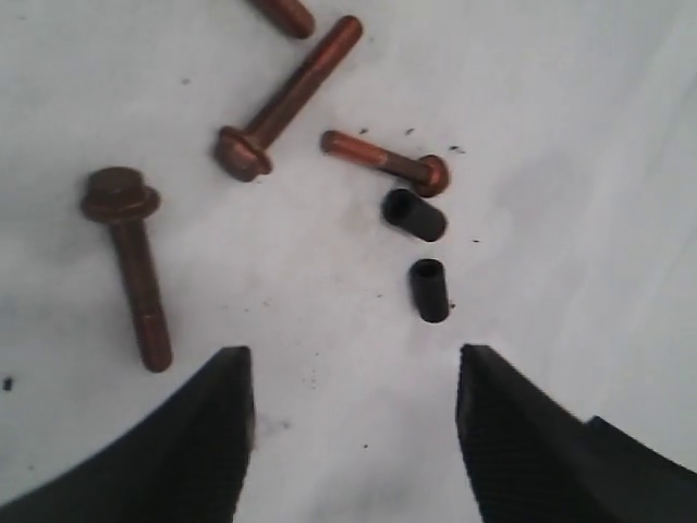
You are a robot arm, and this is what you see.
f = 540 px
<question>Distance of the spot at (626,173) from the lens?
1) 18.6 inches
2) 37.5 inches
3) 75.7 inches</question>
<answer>1</answer>
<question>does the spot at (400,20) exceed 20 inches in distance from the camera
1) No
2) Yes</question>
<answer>1</answer>
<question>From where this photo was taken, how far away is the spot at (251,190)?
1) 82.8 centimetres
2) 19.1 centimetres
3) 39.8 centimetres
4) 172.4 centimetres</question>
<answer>2</answer>
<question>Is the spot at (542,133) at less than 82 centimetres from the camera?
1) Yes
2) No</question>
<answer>1</answer>
